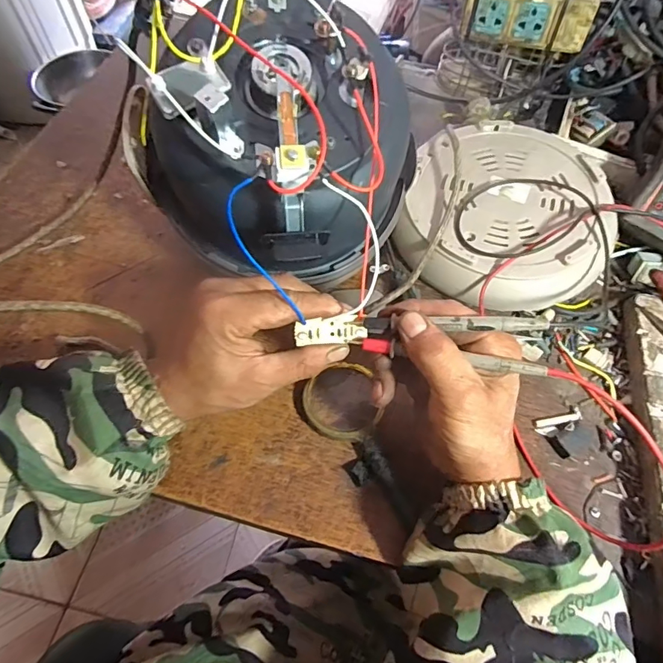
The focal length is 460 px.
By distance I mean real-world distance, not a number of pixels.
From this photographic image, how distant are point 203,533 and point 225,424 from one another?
0.827 meters

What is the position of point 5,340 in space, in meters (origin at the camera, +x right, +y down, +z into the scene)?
(-0.279, 0.008, 0.395)

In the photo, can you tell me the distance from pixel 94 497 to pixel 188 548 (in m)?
0.875

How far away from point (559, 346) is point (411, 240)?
0.564 feet

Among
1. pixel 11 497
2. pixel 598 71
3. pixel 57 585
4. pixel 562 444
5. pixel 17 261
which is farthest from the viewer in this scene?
pixel 57 585

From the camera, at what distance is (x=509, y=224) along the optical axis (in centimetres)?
44.7

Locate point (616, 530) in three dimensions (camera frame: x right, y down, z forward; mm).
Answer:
(223, 155, 362)

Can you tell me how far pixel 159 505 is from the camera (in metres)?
1.079

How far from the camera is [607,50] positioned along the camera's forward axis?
0.552 meters

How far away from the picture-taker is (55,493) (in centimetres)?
28.4

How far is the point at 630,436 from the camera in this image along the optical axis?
1.282 ft

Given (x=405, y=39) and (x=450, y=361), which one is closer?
(x=450, y=361)

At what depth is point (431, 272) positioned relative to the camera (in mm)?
437

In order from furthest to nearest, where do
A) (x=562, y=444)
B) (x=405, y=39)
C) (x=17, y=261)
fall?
(x=405, y=39)
(x=17, y=261)
(x=562, y=444)

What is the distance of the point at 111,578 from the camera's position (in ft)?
3.352

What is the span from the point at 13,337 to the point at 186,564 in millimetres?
837

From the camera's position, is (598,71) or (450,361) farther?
(598,71)

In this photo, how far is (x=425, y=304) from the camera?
30.1 centimetres

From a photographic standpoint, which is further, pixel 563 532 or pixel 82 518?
pixel 82 518

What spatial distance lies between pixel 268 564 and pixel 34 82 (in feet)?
5.307

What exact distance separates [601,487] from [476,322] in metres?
0.203

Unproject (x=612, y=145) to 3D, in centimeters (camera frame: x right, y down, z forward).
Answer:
(31.9, -21.1, 52.5)

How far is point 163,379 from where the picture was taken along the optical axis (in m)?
0.309
